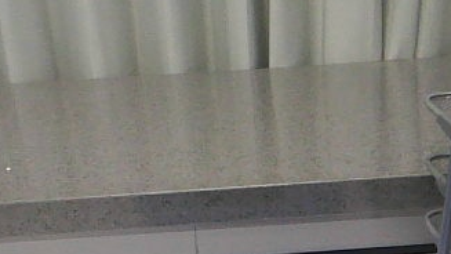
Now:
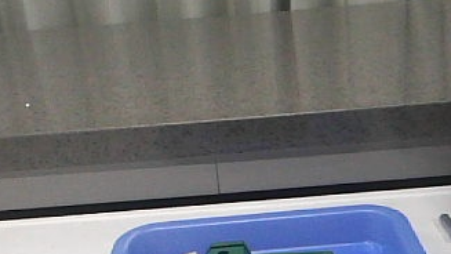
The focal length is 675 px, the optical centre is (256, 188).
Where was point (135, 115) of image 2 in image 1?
[116, 182]
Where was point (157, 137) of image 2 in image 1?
[138, 205]
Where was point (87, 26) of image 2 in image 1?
[69, 80]
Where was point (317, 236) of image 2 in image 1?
out of view
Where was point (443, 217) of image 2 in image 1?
out of view
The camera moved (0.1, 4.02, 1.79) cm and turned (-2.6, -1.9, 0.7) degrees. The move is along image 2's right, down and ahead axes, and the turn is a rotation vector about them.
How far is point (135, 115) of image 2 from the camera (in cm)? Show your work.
In image 1: (116, 182)
Lens distortion: small
Corrected for the turn = (116, 182) rotated by (2.6, 1.9, -0.7) degrees = (139, 153)
Disparity in y = 153 − 115 = 38 px
Pixels from centre = 153 − 188 = -35 px
Depth = (focal length × move down − pixels from centre × move ahead) ÷ disparity = (675 × 4.02 − (-35) × 1.79) ÷ 38 = (2713.5 − (-62.65)) ÷ 38 = 2776.15 ÷ 38 = 73.1 cm
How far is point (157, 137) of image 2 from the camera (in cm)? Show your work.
In image 1: (138, 205)
Lens distortion: small
Corrected for the turn = (138, 205) rotated by (2.6, 1.9, -0.7) degrees = (161, 176)
Disparity in y = 176 − 137 = 39 px
Pixels from centre = 176 − 188 = -12 px
Depth = (focal length × move down − pixels from centre × move ahead) ÷ disparity = (675 × 4.02 − (-12) × 1.79) ÷ 39 = (2713.5 − (-21.48)) ÷ 39 = 2734.98 ÷ 39 = 70.1 cm
